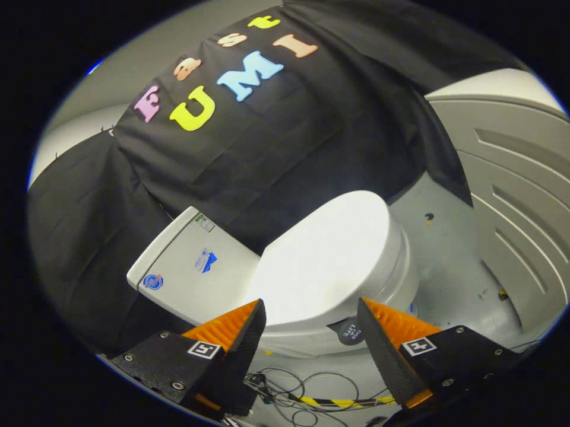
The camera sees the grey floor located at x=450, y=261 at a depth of 47.0 centimetres.
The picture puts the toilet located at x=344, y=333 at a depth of 19.5 centimetres.
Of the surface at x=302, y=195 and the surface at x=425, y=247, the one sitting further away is the surface at x=302, y=195.
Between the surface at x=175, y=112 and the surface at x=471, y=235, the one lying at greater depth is the surface at x=175, y=112.
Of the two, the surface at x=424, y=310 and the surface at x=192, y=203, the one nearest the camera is the surface at x=424, y=310.
